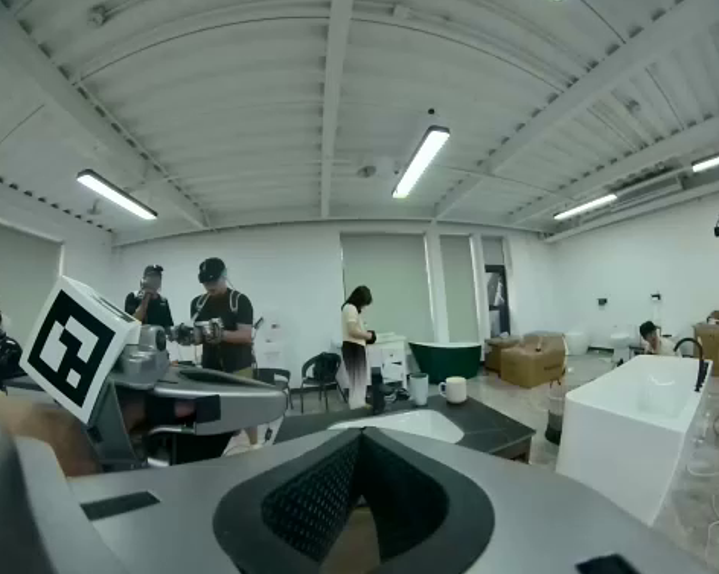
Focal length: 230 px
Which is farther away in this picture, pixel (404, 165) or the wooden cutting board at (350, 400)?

not visible

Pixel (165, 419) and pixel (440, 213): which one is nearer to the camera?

pixel (165, 419)

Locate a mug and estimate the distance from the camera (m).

(456, 392), 0.85 m

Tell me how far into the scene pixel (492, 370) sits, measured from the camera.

3.43 m

